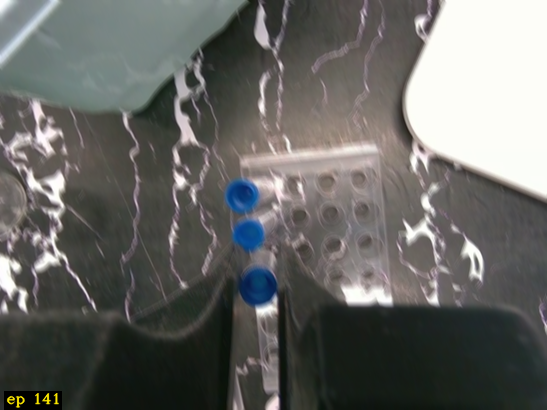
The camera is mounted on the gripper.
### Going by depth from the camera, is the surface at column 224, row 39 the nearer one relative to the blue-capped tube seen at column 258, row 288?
nope

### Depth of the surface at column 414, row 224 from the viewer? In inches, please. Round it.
9

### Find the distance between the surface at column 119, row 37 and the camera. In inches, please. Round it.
6

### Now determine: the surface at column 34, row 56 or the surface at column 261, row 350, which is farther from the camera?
surface at column 261, row 350

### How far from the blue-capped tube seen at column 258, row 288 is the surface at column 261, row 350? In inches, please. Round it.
6

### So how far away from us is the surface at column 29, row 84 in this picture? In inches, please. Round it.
5

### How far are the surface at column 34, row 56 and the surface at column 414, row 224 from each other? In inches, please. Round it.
8

